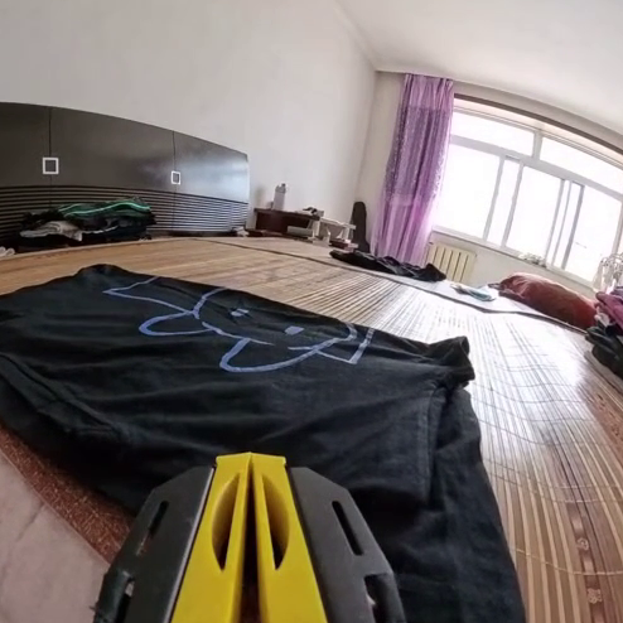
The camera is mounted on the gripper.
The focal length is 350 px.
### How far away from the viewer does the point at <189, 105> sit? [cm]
Around 238.7 centimetres.

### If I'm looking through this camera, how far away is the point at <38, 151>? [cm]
Around 141.5 centimetres.

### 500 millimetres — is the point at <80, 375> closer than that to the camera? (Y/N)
Y.

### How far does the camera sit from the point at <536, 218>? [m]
Around 4.661 metres.

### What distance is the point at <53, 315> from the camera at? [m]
Around 0.445 metres.

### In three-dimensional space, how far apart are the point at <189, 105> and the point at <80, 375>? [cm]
Around 269.8 centimetres.

